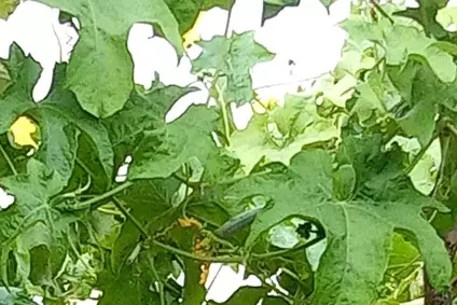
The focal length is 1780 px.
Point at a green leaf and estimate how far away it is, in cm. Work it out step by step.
Location: (346, 233)
Opposite edges: (251, 177), (443, 287)
Apparent size = √((443 − 251)² + (287 − 177)²) = 221 px
Real size ≈ 20.9 cm
Depth = focal length × real size ÷ apparent size = 1780 × 20.9 ÷ 221 = 168.3 cm
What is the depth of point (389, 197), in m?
1.752
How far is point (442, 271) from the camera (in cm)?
168.3
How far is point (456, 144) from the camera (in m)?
1.954
